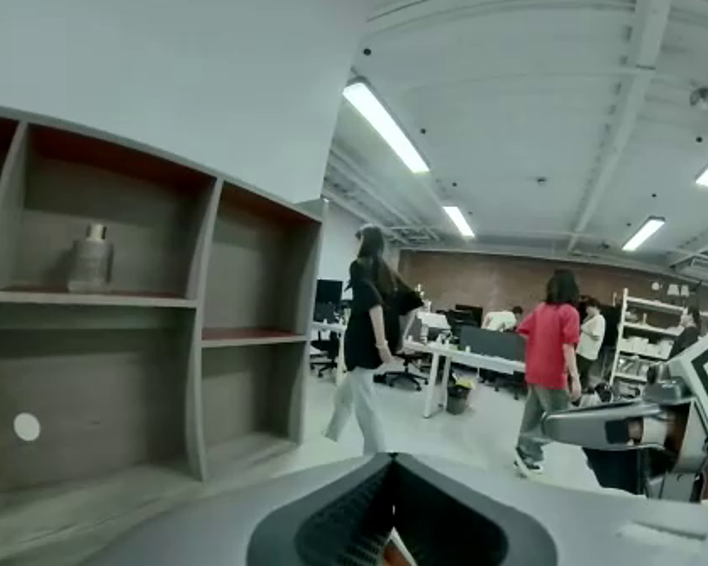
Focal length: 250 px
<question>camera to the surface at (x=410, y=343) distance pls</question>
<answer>Depth: 248.3 centimetres.</answer>
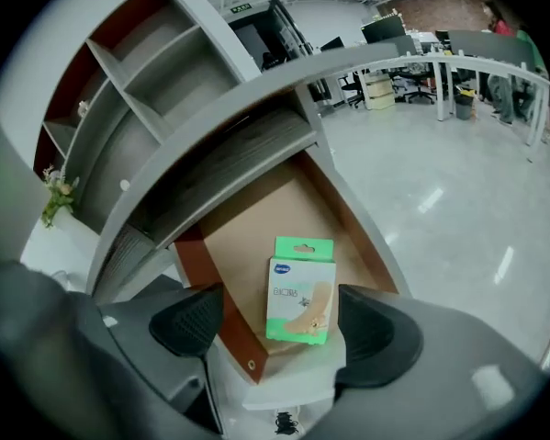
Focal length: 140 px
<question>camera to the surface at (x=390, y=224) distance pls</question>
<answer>Depth: 62.7 centimetres.</answer>
